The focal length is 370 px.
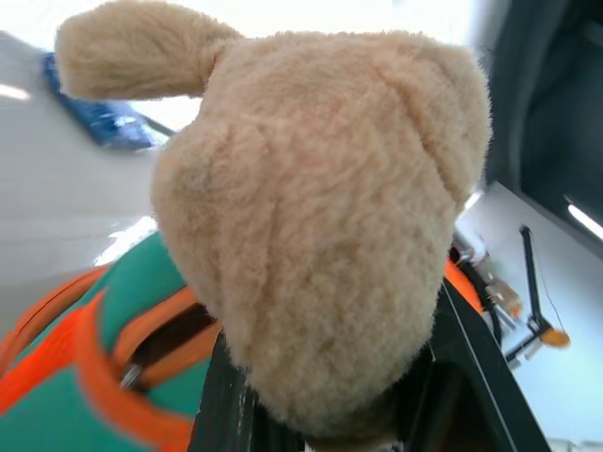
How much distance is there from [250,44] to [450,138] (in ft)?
0.144

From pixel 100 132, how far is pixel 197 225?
0.601m

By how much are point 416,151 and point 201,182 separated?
34 mm

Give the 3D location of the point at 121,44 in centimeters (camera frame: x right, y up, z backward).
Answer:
(-4.2, 4.3, -8.6)

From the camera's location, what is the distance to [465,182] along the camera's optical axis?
6.4cm

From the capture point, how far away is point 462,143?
63mm

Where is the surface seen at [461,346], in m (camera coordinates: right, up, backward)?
(0.026, -0.020, -0.061)

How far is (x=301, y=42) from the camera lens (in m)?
0.069

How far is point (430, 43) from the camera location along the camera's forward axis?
0.064 meters

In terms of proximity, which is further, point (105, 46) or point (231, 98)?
point (105, 46)

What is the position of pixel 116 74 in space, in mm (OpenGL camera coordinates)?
(-45, 37, -88)

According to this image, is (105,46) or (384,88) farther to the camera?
(105,46)

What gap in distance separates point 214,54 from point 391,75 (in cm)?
4.4

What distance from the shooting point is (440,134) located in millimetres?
60

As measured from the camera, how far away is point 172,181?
0.057 m

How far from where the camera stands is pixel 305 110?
59 mm

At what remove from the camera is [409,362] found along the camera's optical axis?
0.198 ft

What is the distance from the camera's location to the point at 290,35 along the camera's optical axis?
7.3 centimetres

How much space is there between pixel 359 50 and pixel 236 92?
0.075 feet

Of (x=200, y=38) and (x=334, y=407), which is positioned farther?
(x=200, y=38)
